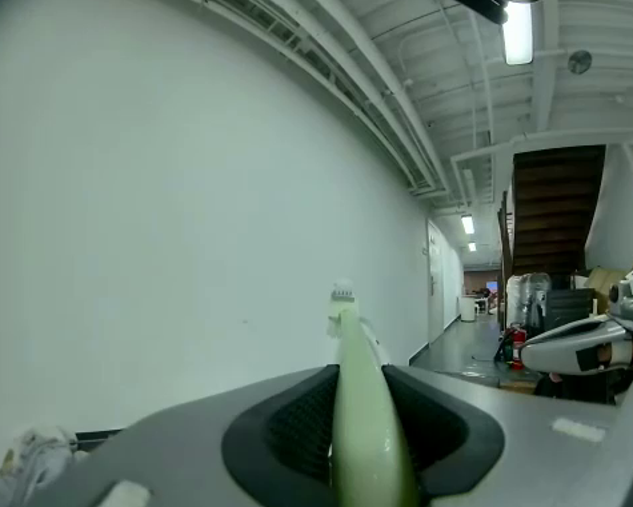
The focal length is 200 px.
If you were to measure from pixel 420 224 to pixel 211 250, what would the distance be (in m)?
2.54

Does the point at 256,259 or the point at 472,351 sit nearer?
the point at 256,259

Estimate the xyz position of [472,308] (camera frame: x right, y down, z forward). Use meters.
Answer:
(3.522, 1.233, 3.607)

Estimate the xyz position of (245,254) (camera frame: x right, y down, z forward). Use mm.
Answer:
(-284, 0, 813)

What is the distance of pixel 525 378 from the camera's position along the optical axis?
3.185 ft

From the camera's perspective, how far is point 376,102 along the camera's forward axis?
120.1 centimetres

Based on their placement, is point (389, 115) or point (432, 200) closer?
point (389, 115)

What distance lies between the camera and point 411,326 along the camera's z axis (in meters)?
1.95

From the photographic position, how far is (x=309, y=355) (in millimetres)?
957

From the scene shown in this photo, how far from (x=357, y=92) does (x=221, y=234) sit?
1.34 metres

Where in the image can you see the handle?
(371, 468)

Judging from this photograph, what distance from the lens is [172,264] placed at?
2.028 ft

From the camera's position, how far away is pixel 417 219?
7.970ft

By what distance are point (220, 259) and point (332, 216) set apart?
69.9 centimetres

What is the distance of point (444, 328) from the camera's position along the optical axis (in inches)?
119.37

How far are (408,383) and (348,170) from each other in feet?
4.89

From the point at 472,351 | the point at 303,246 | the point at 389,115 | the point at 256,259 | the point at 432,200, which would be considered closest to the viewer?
the point at 256,259

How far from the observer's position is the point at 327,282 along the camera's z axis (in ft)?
3.66
